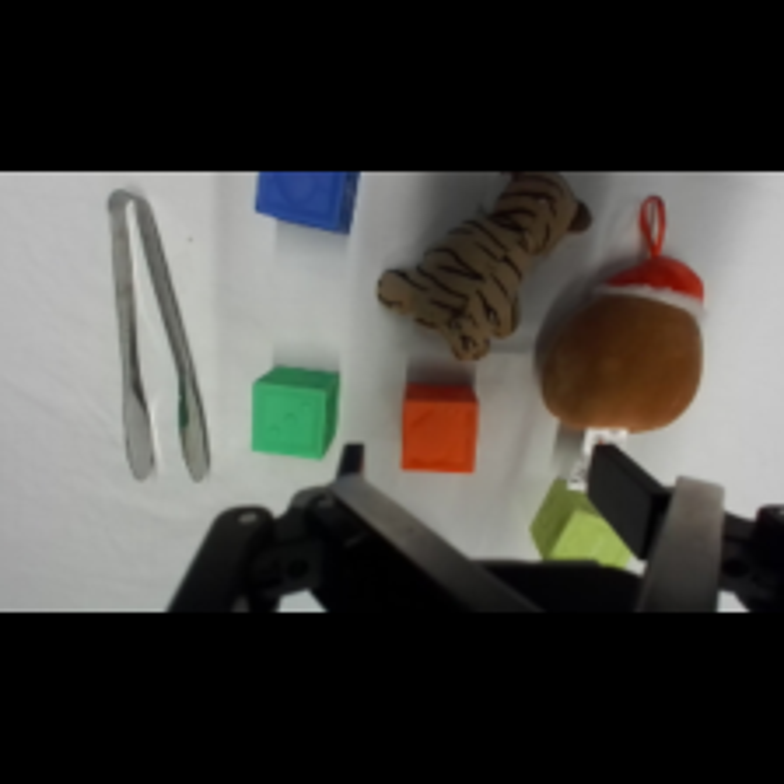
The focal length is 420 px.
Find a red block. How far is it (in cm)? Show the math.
Position in the image: (439, 428)
Edges: (404, 428), (477, 428)
Apparent span = 477 - 404 = 73 px
Physical span ≈ 5.3 cm
Distance from the camera = focal length × physical span / apparent span = 420 × 5.3 / 73 = 30.5 cm
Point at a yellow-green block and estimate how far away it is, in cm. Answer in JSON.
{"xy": [579, 526], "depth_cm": 32.8}
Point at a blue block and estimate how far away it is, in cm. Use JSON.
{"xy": [309, 197], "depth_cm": 27.5}
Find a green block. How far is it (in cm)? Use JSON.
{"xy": [295, 411], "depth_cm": 31.4}
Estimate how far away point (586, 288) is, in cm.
32.6
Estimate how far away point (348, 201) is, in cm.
29.7
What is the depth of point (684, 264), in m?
0.318
